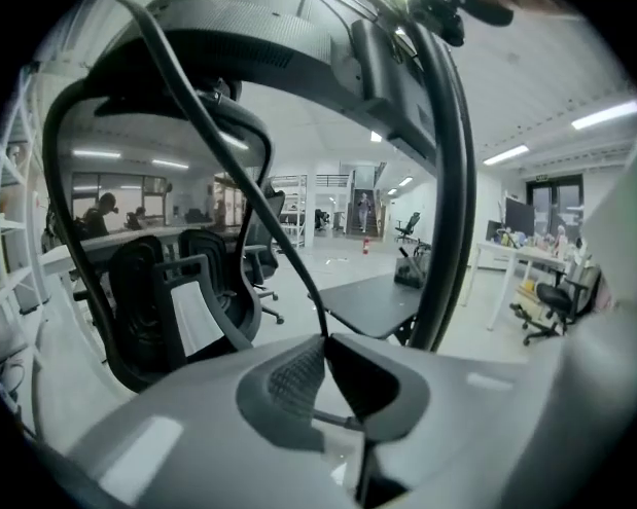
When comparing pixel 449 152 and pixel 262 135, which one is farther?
pixel 262 135

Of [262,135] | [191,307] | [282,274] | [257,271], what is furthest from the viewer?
[282,274]

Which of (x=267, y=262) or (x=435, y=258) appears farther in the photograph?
(x=267, y=262)

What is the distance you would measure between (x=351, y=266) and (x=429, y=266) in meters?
2.510

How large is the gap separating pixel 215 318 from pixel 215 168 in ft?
1.123

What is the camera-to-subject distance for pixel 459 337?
887 mm

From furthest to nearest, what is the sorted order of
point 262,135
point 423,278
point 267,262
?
1. point 267,262
2. point 423,278
3. point 262,135

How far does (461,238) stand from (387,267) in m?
2.758

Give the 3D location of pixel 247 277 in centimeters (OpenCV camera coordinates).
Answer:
(-45.6, 14.4, 94.3)

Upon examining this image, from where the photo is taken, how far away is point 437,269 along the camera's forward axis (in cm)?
21.6

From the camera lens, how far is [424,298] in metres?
0.237

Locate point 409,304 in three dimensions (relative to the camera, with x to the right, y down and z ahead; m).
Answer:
(0.206, 0.115, 0.313)

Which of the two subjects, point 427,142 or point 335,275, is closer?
point 427,142

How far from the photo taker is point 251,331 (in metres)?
0.430

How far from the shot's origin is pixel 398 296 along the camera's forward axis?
0.362 metres

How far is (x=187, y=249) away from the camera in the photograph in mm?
293

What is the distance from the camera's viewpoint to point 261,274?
96.0 centimetres

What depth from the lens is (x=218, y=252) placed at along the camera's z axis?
0.370 metres

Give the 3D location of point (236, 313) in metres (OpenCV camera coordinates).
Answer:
(-0.256, 0.181, 0.433)

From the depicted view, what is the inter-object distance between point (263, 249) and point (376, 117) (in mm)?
852

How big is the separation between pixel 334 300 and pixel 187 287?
1.021ft

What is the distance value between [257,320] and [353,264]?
2511mm

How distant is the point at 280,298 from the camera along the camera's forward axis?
4.911ft
